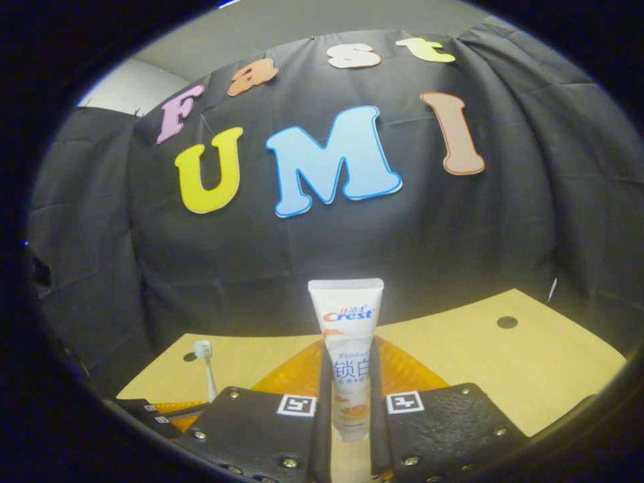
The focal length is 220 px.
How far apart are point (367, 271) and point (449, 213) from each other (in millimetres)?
282

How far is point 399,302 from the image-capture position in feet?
1.796

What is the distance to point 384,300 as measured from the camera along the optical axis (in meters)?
0.553

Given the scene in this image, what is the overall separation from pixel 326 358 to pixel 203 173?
761 millimetres

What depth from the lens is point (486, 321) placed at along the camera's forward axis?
0.363 metres

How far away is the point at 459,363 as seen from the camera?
10.88 inches

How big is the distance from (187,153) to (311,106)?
49.8cm

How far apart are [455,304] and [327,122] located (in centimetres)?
70.7

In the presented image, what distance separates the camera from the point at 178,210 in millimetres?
658

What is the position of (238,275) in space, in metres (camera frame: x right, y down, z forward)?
(-0.264, 0.117, 0.637)

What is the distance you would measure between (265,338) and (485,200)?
764 mm

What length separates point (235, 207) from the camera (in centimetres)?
62.1

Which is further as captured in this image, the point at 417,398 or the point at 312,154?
the point at 312,154

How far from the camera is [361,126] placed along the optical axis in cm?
51.6

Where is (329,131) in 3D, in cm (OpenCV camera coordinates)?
(1.2, -35.4, 54.0)

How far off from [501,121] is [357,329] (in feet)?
2.595

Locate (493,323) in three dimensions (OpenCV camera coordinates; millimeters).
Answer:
(387, 213, 345)

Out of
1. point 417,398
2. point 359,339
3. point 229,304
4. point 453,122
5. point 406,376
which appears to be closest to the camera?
point 417,398

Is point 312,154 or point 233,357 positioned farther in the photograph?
point 312,154

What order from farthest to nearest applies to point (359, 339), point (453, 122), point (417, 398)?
point (453, 122) → point (359, 339) → point (417, 398)

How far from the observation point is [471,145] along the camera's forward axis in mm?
450

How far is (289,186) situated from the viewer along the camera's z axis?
58.0 centimetres
